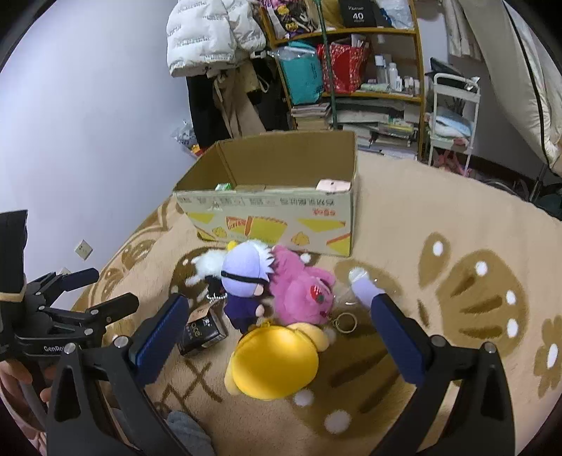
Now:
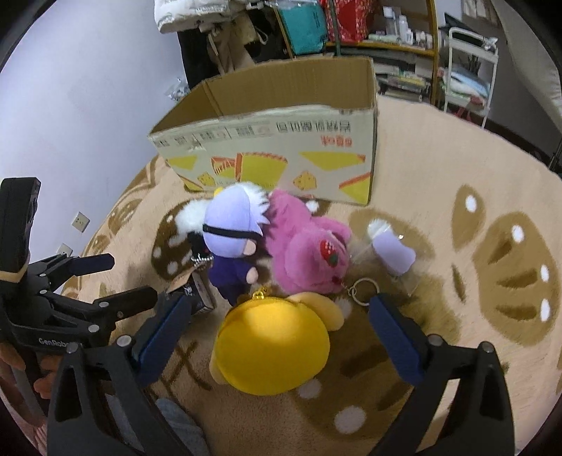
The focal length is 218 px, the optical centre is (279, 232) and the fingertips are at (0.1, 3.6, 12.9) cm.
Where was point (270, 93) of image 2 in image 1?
[273, 158]
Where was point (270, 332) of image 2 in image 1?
[275, 349]
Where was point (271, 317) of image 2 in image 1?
[275, 339]
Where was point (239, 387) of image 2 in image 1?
[249, 393]
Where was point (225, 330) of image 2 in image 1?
[239, 349]
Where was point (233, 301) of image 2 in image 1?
[244, 330]
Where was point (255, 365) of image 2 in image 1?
[262, 375]
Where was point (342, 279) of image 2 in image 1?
[327, 313]
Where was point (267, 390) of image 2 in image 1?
[271, 395]
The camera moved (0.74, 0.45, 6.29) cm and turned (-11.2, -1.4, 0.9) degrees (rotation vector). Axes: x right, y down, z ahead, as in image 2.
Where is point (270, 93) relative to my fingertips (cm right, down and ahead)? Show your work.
Same point in image 1: (273, 158)
Lens distortion: too large to triangulate
Depth by eye ≈ 26.1 cm
Right of the camera ≈ -1.3 cm
Down from the camera ≈ -19.7 cm
From the fingertips = (right, down, depth) - fingertips = (-1.3, -19.7, 26.1) - (0.1, 3.6, 12.9) = (-1.4, -23.3, 13.2) cm
If I closed now, would that point be between the fingertips? no
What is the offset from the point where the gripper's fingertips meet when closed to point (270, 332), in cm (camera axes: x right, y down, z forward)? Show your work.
Same point in image 1: (275, 349)
Lens distortion: too large to triangulate
Depth by eye ≈ 13.7 cm
Right of the camera ≈ -0.6 cm
Down from the camera ≈ 6.8 cm
From the fingertips = (right, down, depth) - fingertips = (-0.6, 6.8, 13.7) - (0.1, 3.6, 12.9) = (-0.7, 3.2, 0.8) cm
If I closed now, would that point be between the fingertips? no
